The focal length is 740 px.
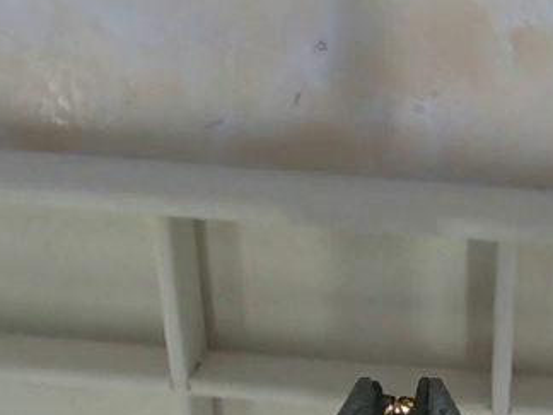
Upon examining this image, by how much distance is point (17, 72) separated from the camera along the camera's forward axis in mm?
178

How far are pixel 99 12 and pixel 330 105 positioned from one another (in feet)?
0.17

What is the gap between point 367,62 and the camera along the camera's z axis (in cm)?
16.0

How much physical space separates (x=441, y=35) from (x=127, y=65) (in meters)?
0.07

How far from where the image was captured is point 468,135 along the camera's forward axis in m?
0.16

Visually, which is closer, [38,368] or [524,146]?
[524,146]

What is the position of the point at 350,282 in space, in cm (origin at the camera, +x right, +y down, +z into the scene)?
(1.8, 1.8, 17.5)

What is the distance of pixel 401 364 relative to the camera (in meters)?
0.18

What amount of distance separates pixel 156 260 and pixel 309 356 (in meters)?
0.04

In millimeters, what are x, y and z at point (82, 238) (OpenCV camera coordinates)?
(-44, 8, 187)

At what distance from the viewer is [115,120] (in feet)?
0.58

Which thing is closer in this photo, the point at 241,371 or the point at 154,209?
the point at 154,209

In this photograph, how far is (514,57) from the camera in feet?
0.50

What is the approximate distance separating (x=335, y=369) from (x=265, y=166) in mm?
51

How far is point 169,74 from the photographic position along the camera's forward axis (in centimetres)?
17.1

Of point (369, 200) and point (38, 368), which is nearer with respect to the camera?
point (369, 200)

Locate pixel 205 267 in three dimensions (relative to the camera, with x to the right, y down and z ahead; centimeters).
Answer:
(-1.6, 1.5, 18.2)

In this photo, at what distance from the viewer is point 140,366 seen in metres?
0.18

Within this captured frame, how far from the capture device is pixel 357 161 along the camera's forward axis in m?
0.17

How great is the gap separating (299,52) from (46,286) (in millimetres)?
85
